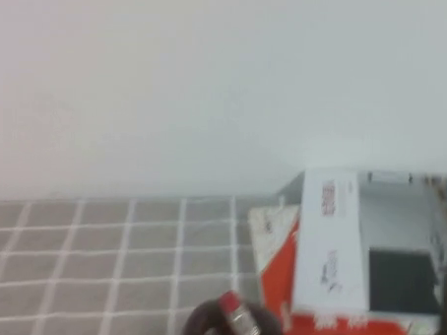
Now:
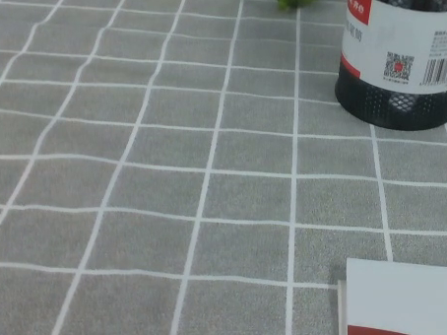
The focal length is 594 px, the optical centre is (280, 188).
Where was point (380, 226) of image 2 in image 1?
out of view
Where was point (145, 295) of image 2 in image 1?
out of view
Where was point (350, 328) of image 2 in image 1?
out of view
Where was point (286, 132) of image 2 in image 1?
out of view
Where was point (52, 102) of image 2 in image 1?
out of view
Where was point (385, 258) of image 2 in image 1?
out of view
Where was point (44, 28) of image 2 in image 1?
out of view
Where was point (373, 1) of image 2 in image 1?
out of view
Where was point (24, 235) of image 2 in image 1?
out of view
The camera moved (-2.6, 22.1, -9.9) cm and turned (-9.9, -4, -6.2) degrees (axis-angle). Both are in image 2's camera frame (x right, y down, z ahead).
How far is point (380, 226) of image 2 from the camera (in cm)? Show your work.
In image 1: out of view, so can't triangulate
Estimated depth ≈ 31.1 cm
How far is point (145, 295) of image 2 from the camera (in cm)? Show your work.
In image 1: out of view, so can't triangulate
Estimated depth ≈ 27.0 cm
